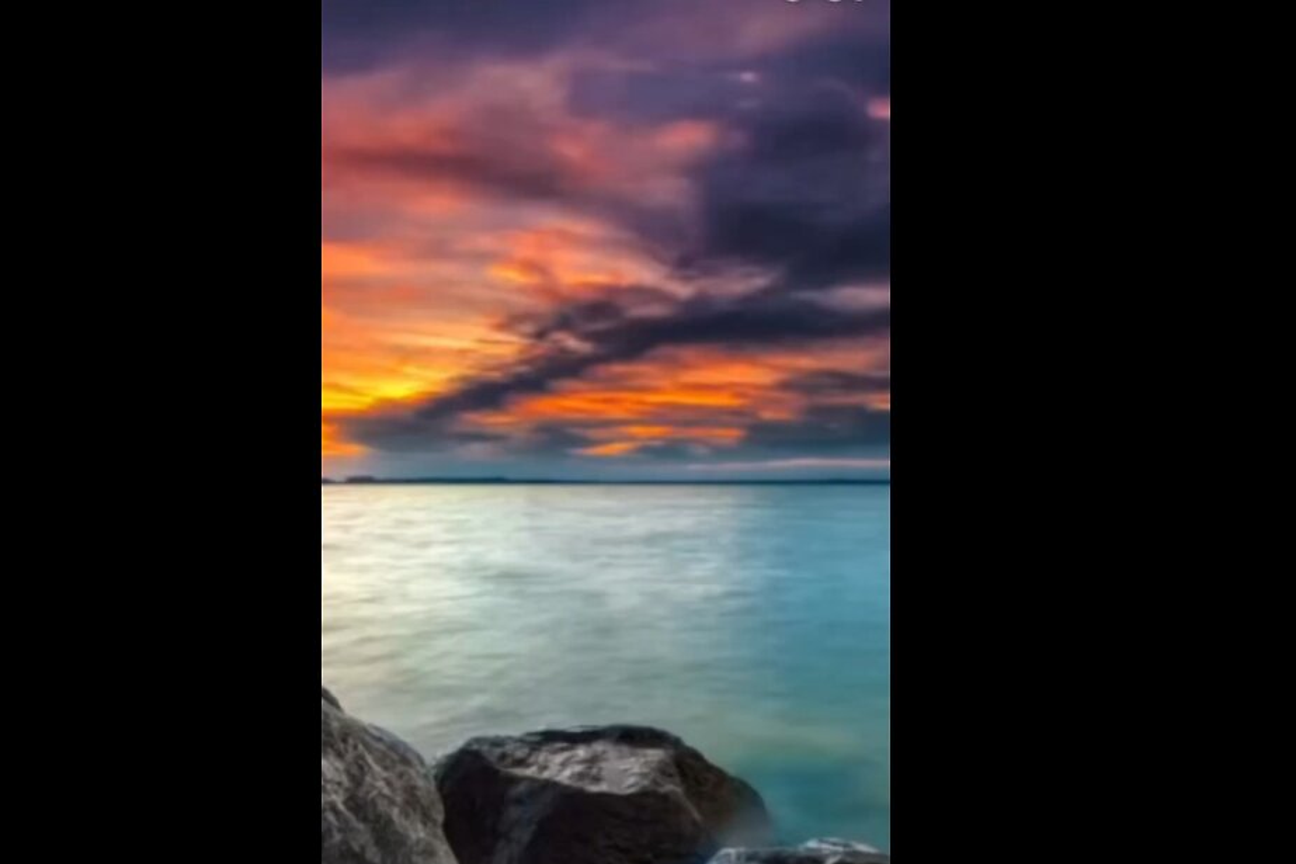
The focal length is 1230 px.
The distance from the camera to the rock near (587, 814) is 3.7 m.
